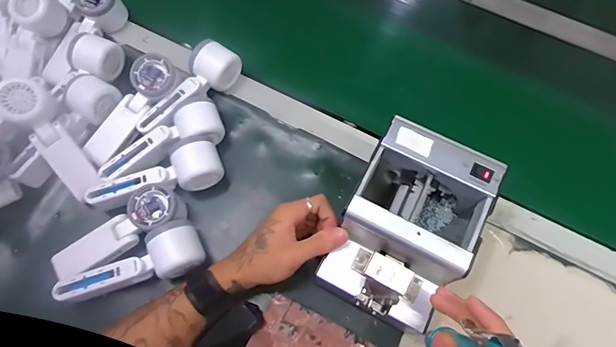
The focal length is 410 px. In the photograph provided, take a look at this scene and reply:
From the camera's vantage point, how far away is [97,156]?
532 mm

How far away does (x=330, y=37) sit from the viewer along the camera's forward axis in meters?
1.307

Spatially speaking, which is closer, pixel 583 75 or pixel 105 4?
pixel 105 4

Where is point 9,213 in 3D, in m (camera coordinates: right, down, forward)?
(-0.380, 0.051, 0.524)

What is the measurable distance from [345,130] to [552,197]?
0.499 metres

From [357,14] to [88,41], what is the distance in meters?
0.891

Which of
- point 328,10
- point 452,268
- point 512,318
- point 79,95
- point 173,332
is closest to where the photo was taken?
point 452,268

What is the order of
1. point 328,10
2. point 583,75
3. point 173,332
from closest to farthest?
1. point 173,332
2. point 583,75
3. point 328,10

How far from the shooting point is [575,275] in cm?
50.3

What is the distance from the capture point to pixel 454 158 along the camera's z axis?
407 mm

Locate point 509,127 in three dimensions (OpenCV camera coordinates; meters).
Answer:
(0.416, -0.095, 0.850)

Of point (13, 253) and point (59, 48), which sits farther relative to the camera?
point (59, 48)

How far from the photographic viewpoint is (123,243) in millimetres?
490

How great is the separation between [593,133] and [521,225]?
0.372 m

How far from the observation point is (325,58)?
1.326 meters

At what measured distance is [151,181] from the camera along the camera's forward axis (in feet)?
1.655

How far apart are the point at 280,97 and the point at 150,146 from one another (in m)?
0.196

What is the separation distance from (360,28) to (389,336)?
103.1 cm

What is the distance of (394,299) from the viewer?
1.354 ft

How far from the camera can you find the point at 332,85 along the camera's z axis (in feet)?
4.420

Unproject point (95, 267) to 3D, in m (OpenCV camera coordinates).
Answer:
(-0.248, 0.110, 0.480)

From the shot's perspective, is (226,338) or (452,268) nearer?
(452,268)

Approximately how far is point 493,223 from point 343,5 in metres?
0.924
